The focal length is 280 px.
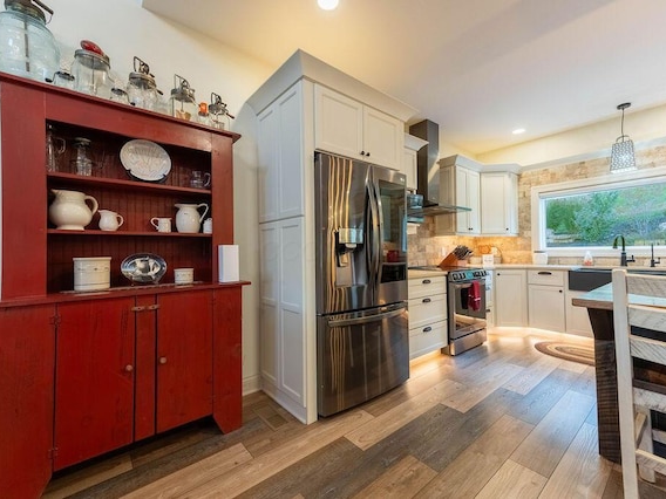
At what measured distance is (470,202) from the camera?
415cm

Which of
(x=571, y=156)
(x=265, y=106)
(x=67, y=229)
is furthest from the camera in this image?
(x=571, y=156)

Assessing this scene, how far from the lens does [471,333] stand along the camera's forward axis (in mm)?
3296

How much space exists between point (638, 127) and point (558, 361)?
307 centimetres

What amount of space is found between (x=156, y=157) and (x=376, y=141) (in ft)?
5.39

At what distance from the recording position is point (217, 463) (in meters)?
1.56

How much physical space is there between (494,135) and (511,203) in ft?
3.48

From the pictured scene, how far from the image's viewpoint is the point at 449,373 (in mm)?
2666

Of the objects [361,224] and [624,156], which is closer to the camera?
[361,224]

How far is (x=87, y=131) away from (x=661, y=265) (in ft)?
18.7

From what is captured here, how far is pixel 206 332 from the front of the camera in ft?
5.77

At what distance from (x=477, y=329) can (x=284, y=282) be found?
101 inches

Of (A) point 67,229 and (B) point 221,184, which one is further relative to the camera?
(B) point 221,184

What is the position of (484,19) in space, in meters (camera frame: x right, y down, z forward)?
(1.10, -1.67, 2.03)

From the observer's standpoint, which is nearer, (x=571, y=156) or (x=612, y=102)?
(x=612, y=102)

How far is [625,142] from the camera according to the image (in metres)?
3.15

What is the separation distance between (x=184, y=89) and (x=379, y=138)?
1482mm

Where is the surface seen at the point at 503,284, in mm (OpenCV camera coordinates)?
(2438, 489, 4004)

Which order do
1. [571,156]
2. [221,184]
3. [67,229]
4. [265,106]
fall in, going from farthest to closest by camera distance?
[571,156]
[265,106]
[221,184]
[67,229]

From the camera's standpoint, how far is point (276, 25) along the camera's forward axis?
209 cm

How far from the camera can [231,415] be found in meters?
1.83

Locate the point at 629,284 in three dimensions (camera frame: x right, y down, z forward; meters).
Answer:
(1.11, 0.13, 1.05)

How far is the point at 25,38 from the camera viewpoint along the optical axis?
1451 millimetres
